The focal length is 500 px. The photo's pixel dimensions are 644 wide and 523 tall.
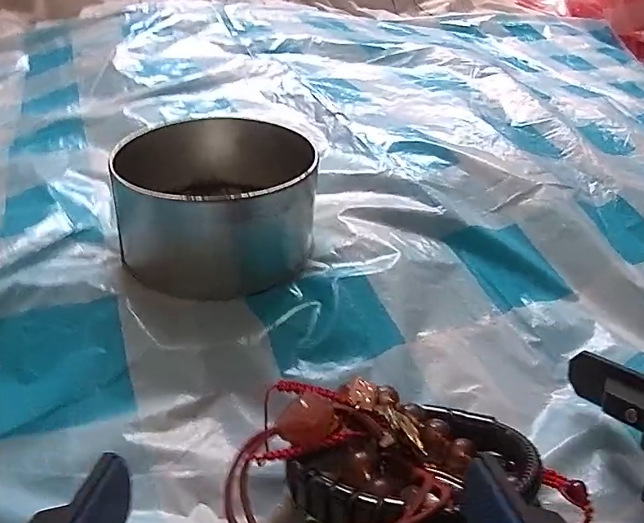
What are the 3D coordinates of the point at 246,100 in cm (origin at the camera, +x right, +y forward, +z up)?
(-5.6, 37.1, 12.4)

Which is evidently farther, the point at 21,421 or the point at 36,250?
the point at 36,250

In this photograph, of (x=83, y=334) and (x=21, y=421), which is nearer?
(x=21, y=421)

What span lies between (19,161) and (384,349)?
25.3cm

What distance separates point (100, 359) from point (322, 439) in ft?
0.301

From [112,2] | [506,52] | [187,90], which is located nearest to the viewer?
[187,90]

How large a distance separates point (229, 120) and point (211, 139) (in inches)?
0.57

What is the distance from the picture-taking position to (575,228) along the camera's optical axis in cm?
26.9

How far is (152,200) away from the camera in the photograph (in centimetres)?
19.3

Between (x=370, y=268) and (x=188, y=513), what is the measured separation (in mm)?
140

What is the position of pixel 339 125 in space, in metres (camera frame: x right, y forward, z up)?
(0.012, 0.340, 0.095)

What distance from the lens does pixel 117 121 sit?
33.4 centimetres

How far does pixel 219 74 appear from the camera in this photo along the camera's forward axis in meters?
0.404

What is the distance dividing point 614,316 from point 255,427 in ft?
0.617

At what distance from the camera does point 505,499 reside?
0.088 metres

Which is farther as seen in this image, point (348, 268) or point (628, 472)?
point (348, 268)

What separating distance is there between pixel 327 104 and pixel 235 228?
0.200 metres

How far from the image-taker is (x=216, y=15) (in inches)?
21.20

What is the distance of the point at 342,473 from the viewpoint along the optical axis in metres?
0.140

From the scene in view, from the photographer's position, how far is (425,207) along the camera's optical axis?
0.894ft

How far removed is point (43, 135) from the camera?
0.316 m

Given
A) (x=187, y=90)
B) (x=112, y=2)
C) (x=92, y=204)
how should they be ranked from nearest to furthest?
1. (x=92, y=204)
2. (x=187, y=90)
3. (x=112, y=2)

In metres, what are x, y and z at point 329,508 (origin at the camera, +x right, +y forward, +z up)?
(0.003, 0.130, -0.069)
